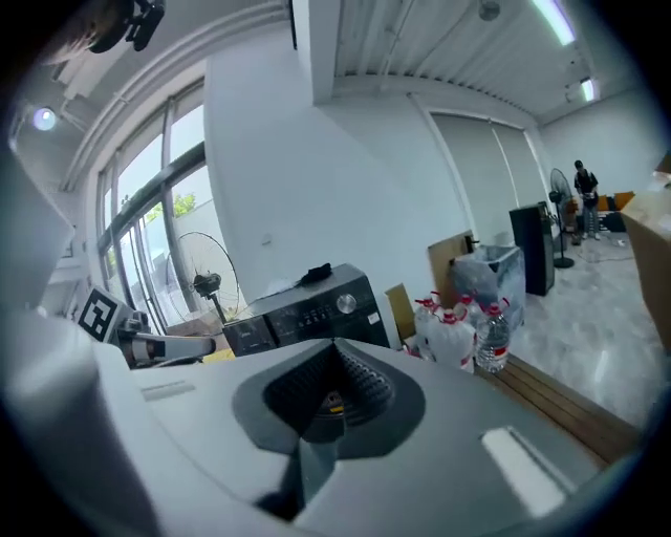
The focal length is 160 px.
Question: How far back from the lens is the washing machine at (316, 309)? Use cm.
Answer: Around 53.1 cm

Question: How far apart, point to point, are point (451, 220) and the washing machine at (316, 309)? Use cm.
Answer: Around 160.2 cm

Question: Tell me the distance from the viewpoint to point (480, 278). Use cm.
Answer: Around 101.2 cm

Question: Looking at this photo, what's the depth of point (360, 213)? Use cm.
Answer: Around 130.1 cm

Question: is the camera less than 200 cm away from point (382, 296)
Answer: Yes

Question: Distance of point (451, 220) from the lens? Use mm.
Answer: Around 1369 mm

